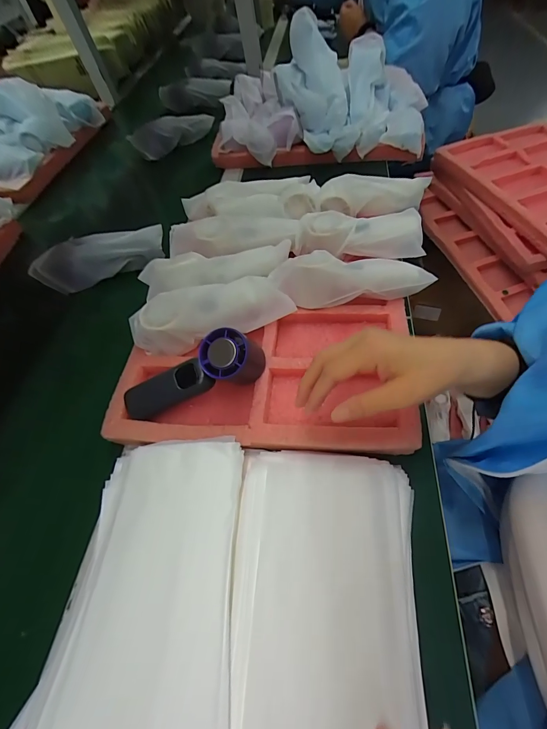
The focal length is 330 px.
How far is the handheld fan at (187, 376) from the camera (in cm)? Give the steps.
Opposite edges: (123, 402), (263, 350)
True span ≈ 15.9 cm
Apparent span = √((263 - 123)² + (402 - 350)²) = 149 px
Depth = focal length × true span / apparent span = 330 × 15.9 / 149 = 35.2 cm
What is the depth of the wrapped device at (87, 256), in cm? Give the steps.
Opposite edges: (29, 275), (162, 227)
True span ≈ 22.0 cm
Apparent span = √((162 - 29)² + (275 - 227)²) = 141 px
Depth = focal length × true span / apparent span = 330 × 22.0 / 141 = 51.5 cm
